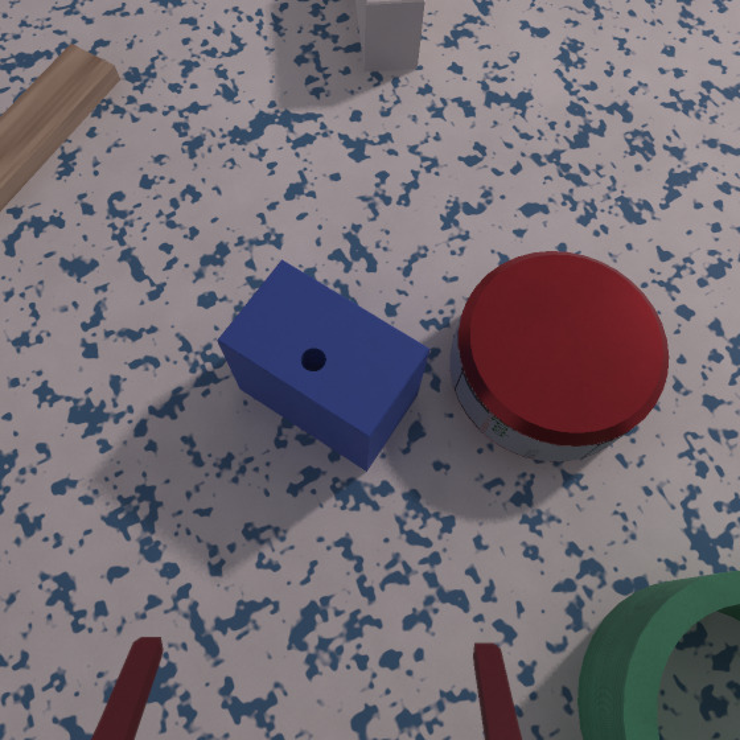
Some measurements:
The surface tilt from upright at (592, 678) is 0 deg.
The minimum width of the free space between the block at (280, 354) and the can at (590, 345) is 1.5 cm.
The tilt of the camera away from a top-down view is 21 deg.
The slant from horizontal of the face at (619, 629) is 90 deg.
